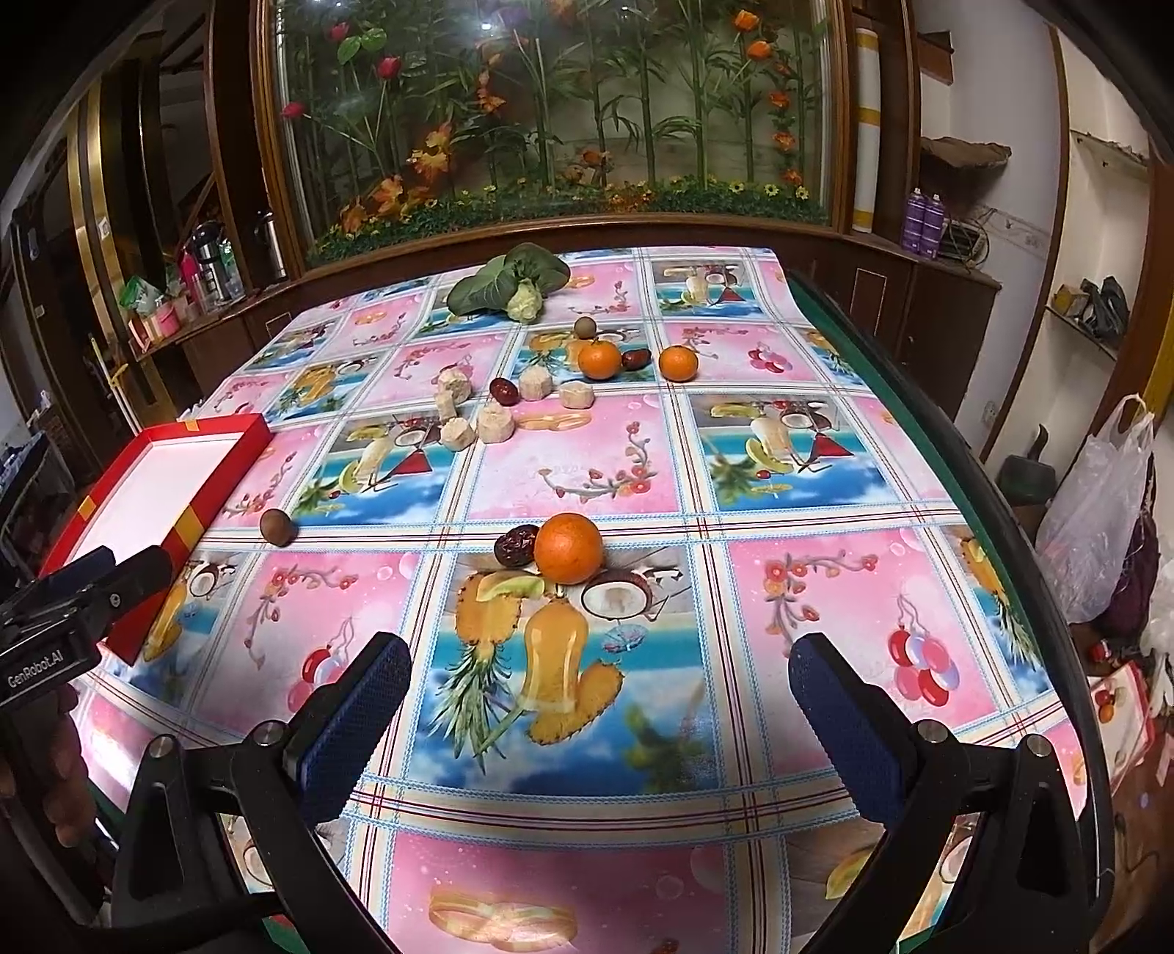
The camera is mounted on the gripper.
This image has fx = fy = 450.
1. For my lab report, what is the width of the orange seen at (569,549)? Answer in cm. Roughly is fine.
3 cm.
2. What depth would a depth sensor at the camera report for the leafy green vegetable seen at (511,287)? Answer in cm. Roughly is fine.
45 cm.
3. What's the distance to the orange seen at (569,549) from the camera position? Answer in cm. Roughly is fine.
20 cm.
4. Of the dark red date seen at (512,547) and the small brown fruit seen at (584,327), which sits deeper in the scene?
The small brown fruit.
